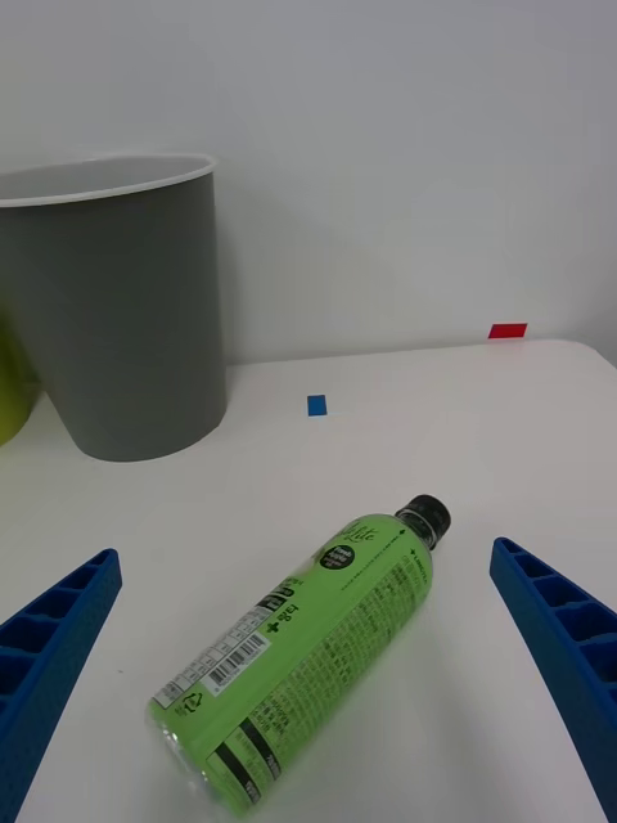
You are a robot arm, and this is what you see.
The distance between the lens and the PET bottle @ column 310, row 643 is 23.9 cm.
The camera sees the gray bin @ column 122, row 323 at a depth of 37.8 cm.
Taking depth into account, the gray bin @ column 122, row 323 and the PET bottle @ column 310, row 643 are 26.4 cm apart.
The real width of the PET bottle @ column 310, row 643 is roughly 6.1 cm.
